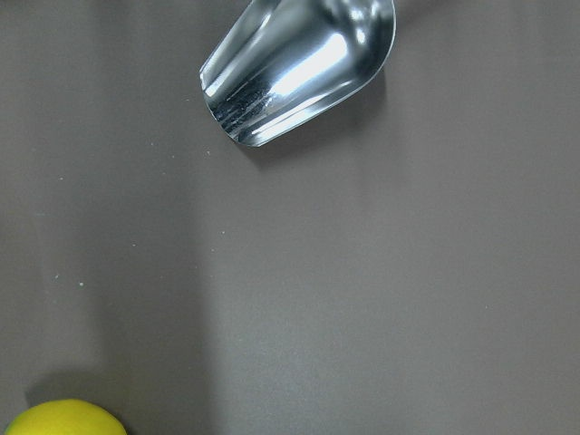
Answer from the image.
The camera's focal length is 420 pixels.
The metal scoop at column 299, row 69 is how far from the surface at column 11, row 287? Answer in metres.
roughly 0.278 metres
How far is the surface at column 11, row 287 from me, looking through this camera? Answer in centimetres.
roughly 32.7 centimetres
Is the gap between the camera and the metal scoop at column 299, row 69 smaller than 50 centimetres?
yes
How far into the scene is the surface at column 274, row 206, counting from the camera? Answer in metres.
roughly 0.327 metres
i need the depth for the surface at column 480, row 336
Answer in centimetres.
roughly 33.7 centimetres
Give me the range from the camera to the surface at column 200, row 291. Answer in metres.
roughly 0.330 metres
